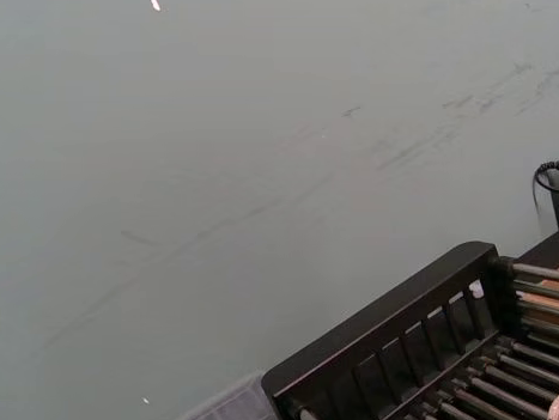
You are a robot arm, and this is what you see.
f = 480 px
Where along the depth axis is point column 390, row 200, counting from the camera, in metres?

0.505 metres

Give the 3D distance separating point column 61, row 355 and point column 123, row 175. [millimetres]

175 millimetres

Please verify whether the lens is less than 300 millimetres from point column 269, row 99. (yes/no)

no

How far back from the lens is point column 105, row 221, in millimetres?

405 millimetres

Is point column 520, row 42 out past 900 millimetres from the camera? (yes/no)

no

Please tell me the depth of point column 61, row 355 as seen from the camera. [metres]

0.422 metres

